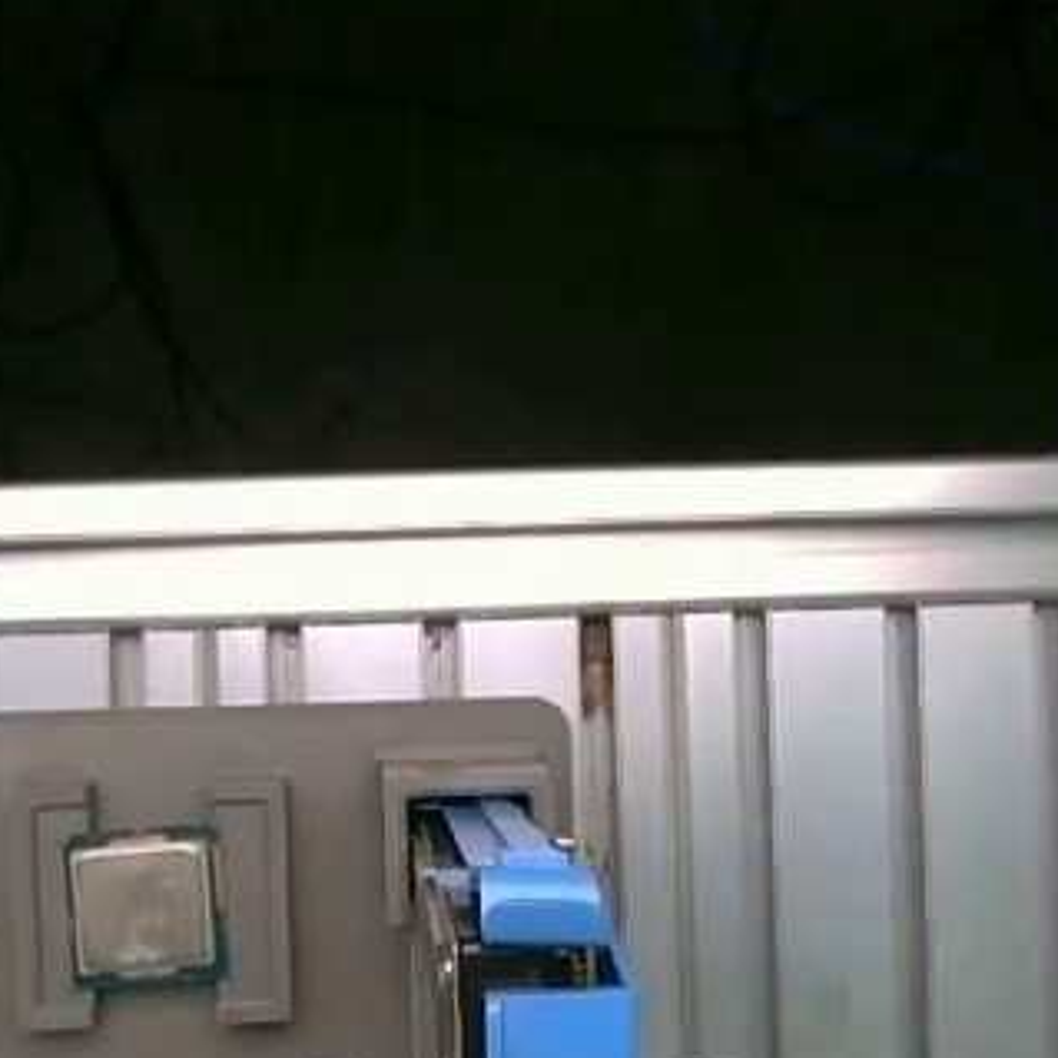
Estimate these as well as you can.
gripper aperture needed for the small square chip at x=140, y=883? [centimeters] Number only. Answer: 3.4
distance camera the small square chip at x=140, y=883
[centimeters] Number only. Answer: 31.1
